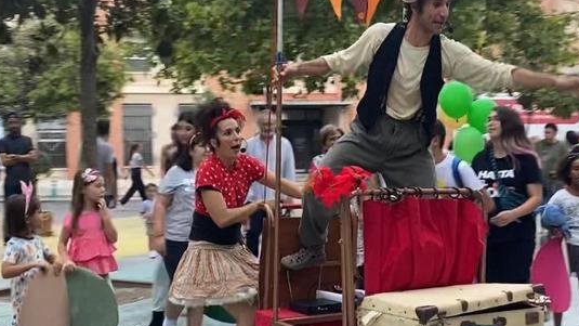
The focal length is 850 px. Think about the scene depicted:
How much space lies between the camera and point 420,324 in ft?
12.3

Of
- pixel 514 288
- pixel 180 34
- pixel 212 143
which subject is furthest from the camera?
pixel 180 34

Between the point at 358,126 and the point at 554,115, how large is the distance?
12.2 m

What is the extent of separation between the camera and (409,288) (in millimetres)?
4215

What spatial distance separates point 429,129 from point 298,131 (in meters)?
35.6

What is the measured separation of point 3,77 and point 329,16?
14.2 meters

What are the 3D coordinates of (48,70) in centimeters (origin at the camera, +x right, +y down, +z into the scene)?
(-599, -228, 2132)

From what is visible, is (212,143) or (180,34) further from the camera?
(180,34)

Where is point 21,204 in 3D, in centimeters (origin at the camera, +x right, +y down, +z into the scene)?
(-171, 26, 543)

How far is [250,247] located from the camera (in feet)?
26.2

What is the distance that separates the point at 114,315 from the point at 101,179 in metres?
1.10

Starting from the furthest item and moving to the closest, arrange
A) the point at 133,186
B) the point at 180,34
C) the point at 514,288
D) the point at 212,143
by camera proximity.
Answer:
the point at 133,186, the point at 180,34, the point at 212,143, the point at 514,288

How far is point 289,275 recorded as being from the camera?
512 centimetres

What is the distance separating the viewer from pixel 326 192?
4.10 meters

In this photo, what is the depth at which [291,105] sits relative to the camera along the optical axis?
38146 mm

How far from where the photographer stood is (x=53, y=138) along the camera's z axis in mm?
35534

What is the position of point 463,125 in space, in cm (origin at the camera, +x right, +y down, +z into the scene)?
(163, -35, 799)

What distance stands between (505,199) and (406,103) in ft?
5.52

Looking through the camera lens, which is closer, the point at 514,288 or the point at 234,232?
the point at 514,288

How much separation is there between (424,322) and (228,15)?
8.73m

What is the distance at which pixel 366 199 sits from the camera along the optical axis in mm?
4144

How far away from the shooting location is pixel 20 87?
23.2m
